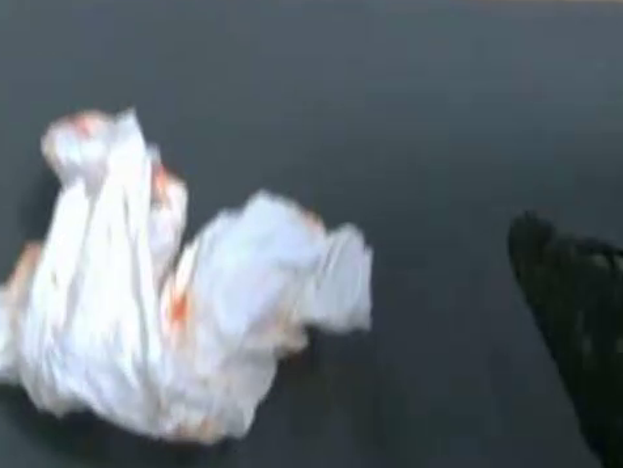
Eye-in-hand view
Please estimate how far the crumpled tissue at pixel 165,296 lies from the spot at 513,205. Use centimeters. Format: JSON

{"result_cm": 13.7}

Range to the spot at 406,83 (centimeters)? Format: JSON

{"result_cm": 25.3}

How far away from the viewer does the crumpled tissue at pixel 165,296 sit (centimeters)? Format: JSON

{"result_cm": 13.7}

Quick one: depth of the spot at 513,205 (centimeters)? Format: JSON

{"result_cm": 23.0}

